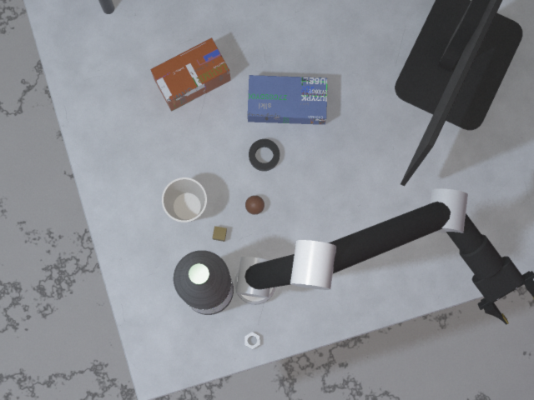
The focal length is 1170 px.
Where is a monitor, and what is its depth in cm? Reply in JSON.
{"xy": [440, 64], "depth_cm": 208.5}
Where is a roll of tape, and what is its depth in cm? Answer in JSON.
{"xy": [264, 144], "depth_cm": 206.8}
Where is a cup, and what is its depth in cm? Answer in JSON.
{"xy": [183, 199], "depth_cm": 206.8}
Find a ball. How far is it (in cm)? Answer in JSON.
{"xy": [254, 205], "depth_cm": 203.6}
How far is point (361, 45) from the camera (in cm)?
211.6
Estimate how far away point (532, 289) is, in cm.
181.6
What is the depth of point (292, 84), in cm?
205.3
